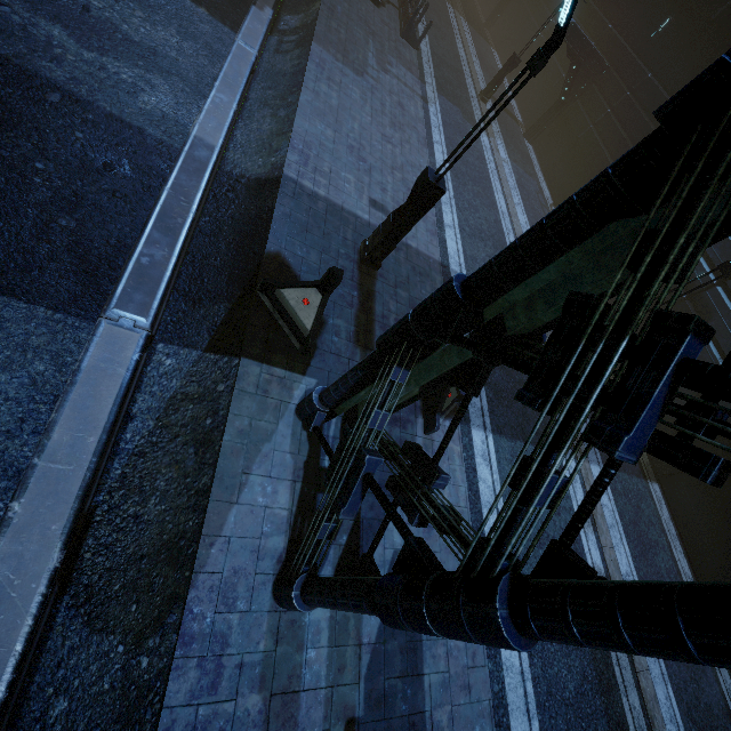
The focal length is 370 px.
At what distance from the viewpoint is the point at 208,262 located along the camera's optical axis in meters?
7.50

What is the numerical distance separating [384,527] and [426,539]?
1799 millimetres

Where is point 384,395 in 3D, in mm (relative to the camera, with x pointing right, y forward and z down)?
(219, 4250, 352)

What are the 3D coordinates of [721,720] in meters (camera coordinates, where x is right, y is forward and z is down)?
(8.87, 9.11, 8.84)

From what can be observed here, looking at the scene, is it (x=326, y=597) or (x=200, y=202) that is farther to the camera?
(x=200, y=202)

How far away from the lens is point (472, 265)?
11.9 m

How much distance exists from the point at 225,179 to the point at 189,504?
7498mm

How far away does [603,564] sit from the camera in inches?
360

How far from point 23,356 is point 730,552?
17809 millimetres

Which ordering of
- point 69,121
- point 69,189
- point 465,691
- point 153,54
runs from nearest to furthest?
point 465,691 → point 69,189 → point 69,121 → point 153,54

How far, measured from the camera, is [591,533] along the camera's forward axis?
9359 mm

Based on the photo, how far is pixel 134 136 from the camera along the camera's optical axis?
8.01 m

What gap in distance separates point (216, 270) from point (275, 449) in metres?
4.02

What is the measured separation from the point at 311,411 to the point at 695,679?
12155 millimetres

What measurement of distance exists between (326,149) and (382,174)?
6.41 ft

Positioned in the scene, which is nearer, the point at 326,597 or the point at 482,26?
the point at 326,597

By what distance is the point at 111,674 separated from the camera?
4211 mm

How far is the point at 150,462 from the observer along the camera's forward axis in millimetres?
5438

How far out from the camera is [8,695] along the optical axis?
356 cm

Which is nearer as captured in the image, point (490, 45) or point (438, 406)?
point (438, 406)

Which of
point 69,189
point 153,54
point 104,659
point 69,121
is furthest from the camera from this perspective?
point 153,54

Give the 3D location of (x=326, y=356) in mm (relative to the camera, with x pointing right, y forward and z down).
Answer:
(-754, 6996, -164)

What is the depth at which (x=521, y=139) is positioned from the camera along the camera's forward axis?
2261 cm
